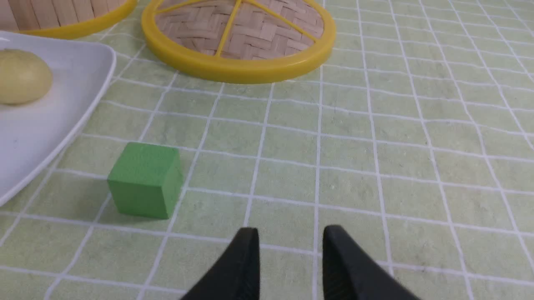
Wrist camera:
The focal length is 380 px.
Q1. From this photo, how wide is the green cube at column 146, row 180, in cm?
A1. I'd estimate 5.0 cm.

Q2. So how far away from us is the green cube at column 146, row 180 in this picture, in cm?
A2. Approximately 23.0 cm.

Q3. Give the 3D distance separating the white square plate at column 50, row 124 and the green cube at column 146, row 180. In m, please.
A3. That's roughly 0.129 m.

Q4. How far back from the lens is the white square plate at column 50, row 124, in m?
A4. Close to 0.302 m.

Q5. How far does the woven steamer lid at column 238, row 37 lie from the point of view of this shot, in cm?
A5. The woven steamer lid at column 238, row 37 sits about 38.9 cm away.

